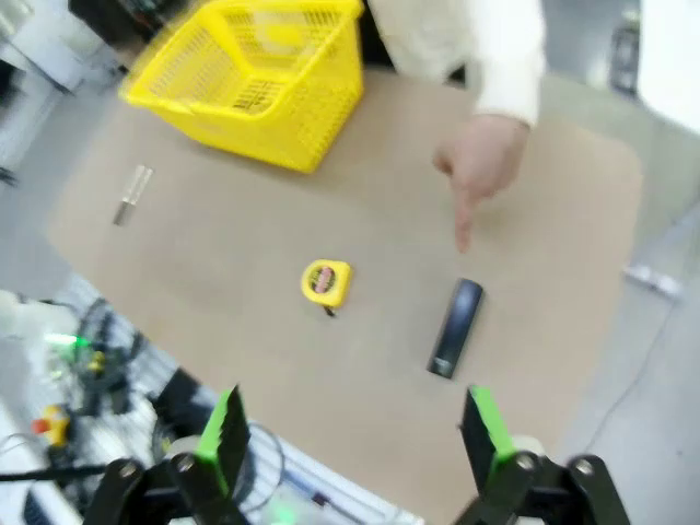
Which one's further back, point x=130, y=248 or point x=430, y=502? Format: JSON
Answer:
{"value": "point x=130, y=248"}
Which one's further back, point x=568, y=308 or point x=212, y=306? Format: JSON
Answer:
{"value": "point x=212, y=306"}
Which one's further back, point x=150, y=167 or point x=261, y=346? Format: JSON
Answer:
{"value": "point x=150, y=167"}
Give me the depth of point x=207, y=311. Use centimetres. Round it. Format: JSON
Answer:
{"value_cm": 65}
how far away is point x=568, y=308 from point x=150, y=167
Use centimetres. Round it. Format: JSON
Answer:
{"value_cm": 88}
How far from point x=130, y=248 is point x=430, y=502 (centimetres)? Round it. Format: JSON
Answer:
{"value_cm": 76}
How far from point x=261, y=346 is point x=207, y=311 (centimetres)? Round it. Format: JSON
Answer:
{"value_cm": 13}
